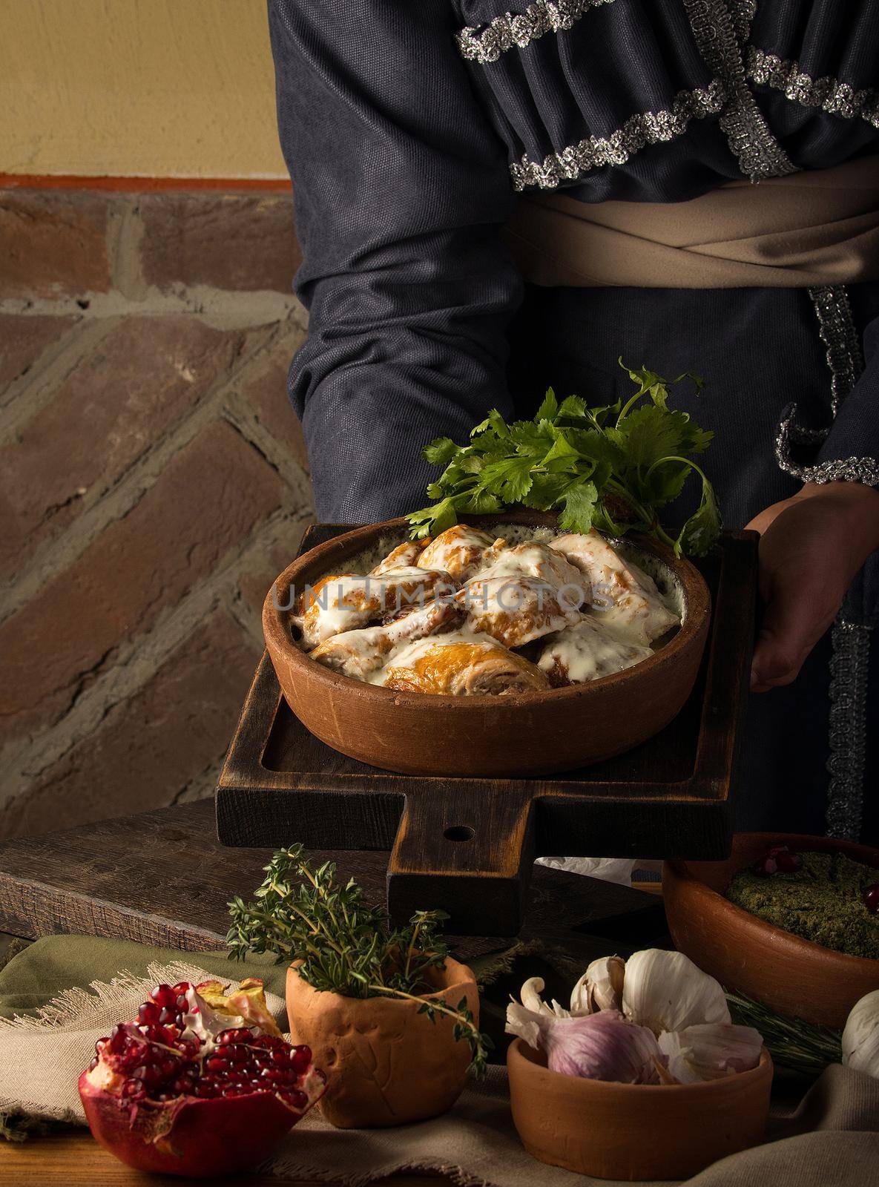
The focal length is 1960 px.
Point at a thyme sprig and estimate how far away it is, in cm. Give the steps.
Position in the image: (346, 941)
Endpoints: (236, 895), (490, 1040)
Size in pixels = √((490 − 236)² + (1040 − 895)²) = 292 px
Real size ≈ 14.8 cm
Depth = focal length × real size / size in pixels = 1960 × 14.8 / 292 = 99.3 cm
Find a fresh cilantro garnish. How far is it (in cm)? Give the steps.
Position in the image: (580, 466)
Endpoints: (429, 487), (706, 446)
Size in pixels = √((706 − 429)² + (487 − 446)²) = 280 px
Real size ≈ 16.5 cm
Depth = focal length × real size / size in pixels = 1960 × 16.5 / 280 = 115.5 cm
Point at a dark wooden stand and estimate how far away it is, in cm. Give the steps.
Position in the image: (502, 814)
Endpoints: (222, 838), (734, 743)
Size in pixels = √((734 − 222)² + (838 − 743)²) = 521 px
Real size ≈ 25.7 cm
Depth = focal length × real size / size in pixels = 1960 × 25.7 / 521 = 96.7 cm
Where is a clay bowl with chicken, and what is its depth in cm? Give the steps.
Position in the image: (486, 644)
Endpoints: (269, 647), (704, 644)
Size in pixels = √((704 − 269)² + (647 − 644)²) = 435 px
Real size ≈ 22.4 cm
Depth = focal length × real size / size in pixels = 1960 × 22.4 / 435 = 100.9 cm
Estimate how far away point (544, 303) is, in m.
1.493
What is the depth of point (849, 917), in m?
1.040
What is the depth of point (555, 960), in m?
1.113
